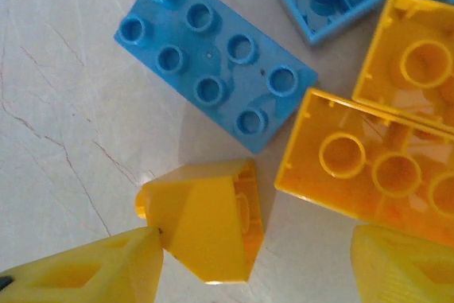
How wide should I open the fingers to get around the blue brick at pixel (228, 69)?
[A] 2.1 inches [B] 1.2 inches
B

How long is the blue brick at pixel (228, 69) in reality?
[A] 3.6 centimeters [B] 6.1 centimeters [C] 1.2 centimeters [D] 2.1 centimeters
B

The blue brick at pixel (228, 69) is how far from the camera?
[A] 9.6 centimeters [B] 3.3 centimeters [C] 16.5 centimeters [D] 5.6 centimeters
A

